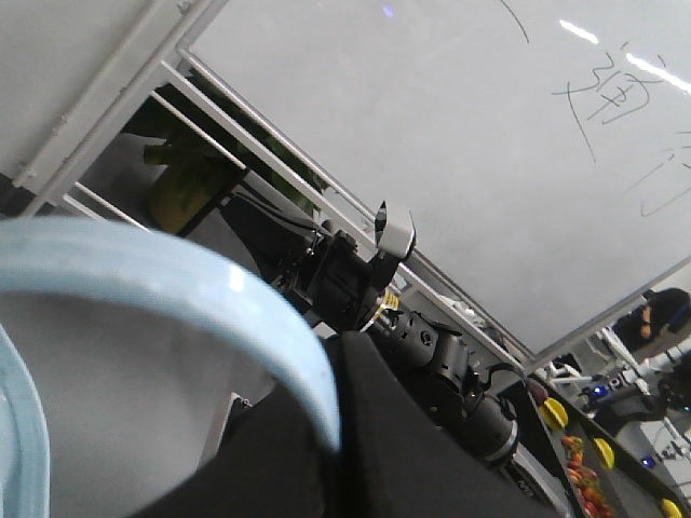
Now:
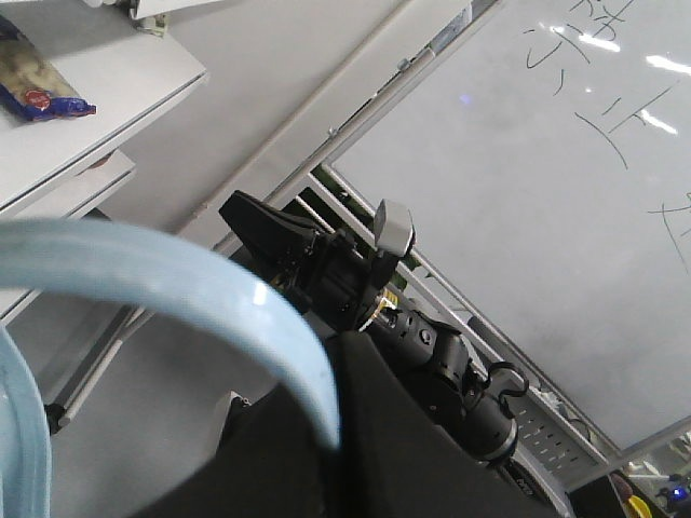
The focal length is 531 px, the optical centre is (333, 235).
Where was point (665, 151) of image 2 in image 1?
[571, 20]
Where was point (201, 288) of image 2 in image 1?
moved
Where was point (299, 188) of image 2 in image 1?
[153, 80]
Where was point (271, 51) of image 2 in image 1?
out of view
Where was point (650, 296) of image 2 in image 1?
[558, 189]
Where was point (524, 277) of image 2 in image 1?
[426, 178]
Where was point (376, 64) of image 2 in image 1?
out of view
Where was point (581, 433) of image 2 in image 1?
[496, 342]
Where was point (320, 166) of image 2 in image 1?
[176, 52]
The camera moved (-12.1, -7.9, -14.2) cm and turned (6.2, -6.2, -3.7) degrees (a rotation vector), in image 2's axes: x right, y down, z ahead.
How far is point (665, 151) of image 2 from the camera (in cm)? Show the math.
In image 1: (571, 20)
Lens distortion: small
Corrected for the turn = (571, 20) rotated by (-6.2, 6.2, 3.7) degrees = (646, 92)
Shift in y = 92 − 151 = -59 px
Pixels from centre = 92 − 235 = -143 px
Depth = (focal length × move down − pixels from centre × move ahead) ÷ shift = (531 × (-7.9) − (-143) × (-14.2)) ÷ (-59) = (-4194.9 − 2030.6) ÷ (-59) = -6225.5 ÷ (-59) = 105.5 cm
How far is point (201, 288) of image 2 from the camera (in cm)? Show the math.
In image 1: it moved, so can't triangulate
Depth by eye ≈ 7.4 cm
